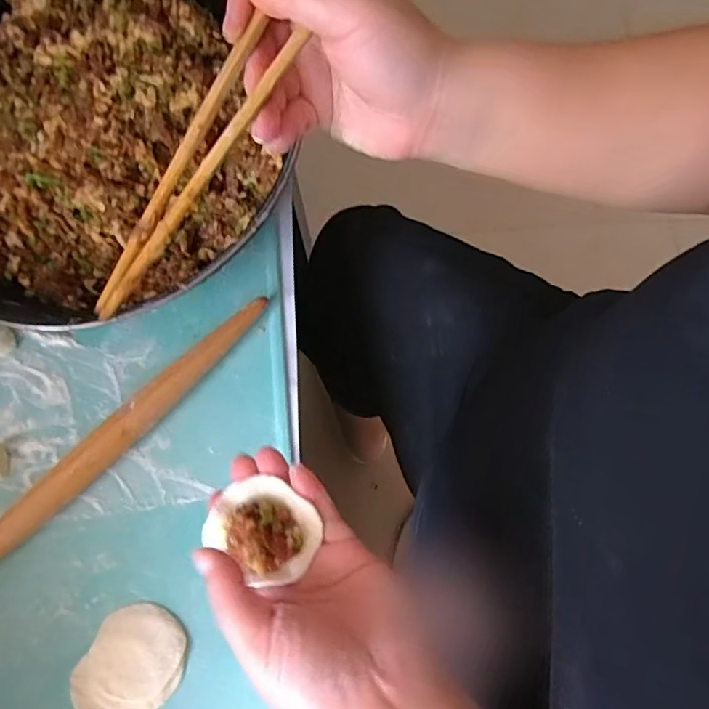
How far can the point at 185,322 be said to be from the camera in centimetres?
45.5

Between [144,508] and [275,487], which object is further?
[144,508]

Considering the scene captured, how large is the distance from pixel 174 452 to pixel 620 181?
35.2cm

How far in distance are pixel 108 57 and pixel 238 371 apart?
24.7 cm

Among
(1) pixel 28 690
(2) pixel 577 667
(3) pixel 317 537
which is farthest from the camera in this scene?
(1) pixel 28 690

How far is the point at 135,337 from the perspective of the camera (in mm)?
452

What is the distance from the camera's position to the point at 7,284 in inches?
17.11

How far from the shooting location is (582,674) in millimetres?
185

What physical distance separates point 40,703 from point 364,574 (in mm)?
280

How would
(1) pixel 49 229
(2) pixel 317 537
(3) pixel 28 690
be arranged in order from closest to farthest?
(2) pixel 317 537 → (3) pixel 28 690 → (1) pixel 49 229

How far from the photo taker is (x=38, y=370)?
447mm

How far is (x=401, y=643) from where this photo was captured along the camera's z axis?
21.7 centimetres

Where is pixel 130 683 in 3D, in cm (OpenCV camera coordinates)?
(-14.9, 22.2, 34.6)

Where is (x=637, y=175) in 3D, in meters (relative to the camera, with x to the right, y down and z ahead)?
(0.163, -0.100, 0.320)

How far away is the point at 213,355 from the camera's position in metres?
0.42

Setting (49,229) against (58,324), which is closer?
(58,324)

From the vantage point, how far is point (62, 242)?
439 mm

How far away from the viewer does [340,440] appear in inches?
36.64

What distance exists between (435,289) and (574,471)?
0.29 m

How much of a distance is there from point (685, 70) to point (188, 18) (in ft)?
1.11

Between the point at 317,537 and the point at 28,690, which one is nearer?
the point at 317,537

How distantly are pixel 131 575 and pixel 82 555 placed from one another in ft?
0.13

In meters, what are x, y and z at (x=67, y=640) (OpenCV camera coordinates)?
(-0.200, 0.202, 0.369)
